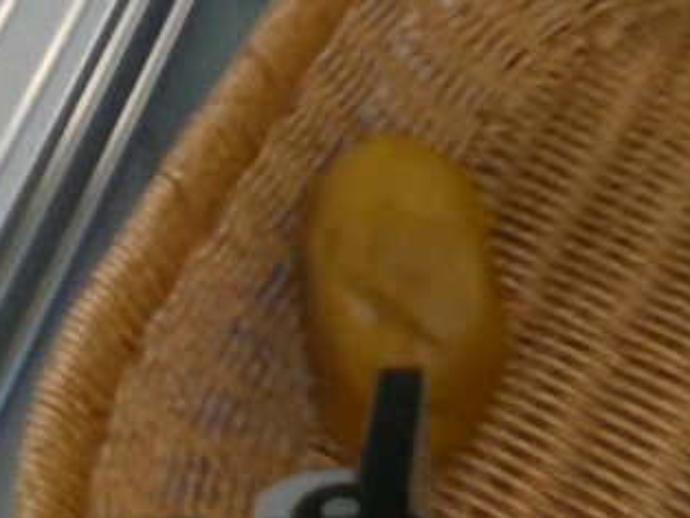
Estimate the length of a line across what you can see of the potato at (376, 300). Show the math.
Real size ≈ 5.2 cm
Edges: (305, 303), (501, 296)
Apparent size = √((501 - 305)² + (303 - 296)²) = 196 px
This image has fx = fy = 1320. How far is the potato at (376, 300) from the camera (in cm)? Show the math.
Depth = focal length · real size / apparent size = 1320 · 5.2 / 196 = 35.0 cm
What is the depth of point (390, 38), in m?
0.41
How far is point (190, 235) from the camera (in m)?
0.36
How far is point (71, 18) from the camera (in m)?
0.53
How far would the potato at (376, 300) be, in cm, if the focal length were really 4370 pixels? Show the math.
Depth = focal length · real size / apparent size = 4370 · 5.2 / 196 = 115.9 cm
